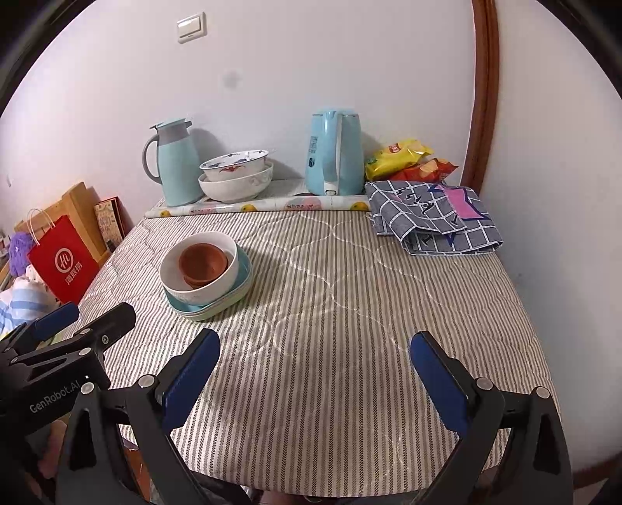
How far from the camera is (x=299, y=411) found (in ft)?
0.747

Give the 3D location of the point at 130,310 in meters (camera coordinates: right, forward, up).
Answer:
(-0.123, 0.121, -0.030)

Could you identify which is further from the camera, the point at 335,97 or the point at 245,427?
the point at 335,97

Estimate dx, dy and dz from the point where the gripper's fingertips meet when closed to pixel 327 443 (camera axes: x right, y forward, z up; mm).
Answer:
(11, 71, -151)

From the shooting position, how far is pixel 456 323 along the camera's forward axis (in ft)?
0.980

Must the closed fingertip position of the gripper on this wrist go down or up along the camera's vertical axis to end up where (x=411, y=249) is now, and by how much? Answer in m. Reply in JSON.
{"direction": "up", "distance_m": 0.063}

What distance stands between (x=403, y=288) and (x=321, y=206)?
0.842ft

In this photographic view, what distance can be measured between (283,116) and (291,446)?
691 millimetres

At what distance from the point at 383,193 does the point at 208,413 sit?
1.522 ft

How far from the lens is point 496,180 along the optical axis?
0.506 metres

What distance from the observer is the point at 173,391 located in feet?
0.213

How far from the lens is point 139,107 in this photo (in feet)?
1.555

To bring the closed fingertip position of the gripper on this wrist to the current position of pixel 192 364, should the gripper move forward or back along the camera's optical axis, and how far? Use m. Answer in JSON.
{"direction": "back", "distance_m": 0.048}

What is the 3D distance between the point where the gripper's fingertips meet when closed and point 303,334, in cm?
18.2

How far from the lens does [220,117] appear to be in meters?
0.543

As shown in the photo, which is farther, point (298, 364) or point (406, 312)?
point (406, 312)

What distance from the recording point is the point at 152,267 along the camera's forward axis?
411 mm

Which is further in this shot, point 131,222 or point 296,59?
point 131,222

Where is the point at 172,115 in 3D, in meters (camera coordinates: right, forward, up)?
(-0.432, 0.519, 0.449)

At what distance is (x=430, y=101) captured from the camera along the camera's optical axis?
0.492m

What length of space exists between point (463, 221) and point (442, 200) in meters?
0.063

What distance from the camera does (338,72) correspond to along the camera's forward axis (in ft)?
1.526

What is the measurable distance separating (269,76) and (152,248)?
520mm

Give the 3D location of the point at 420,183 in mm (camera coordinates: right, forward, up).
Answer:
(225, 461, 175)

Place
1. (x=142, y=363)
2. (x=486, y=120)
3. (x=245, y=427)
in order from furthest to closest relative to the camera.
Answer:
(x=486, y=120) > (x=142, y=363) > (x=245, y=427)

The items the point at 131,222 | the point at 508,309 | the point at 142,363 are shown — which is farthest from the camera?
the point at 131,222

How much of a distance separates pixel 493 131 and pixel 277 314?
0.729 m
